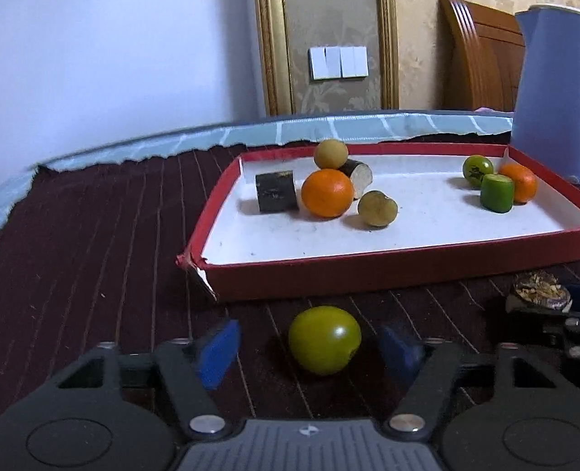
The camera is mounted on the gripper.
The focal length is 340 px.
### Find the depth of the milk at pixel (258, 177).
I'd need a view that shows the milk, and this one doesn't.

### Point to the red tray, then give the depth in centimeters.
(402, 265), 18.6 centimetres

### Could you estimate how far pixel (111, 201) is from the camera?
37.2 centimetres

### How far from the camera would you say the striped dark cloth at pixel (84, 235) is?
30.9 centimetres

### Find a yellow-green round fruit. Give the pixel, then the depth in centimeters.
(325, 340), 14.6 centimetres

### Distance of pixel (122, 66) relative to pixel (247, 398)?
93.7 centimetres

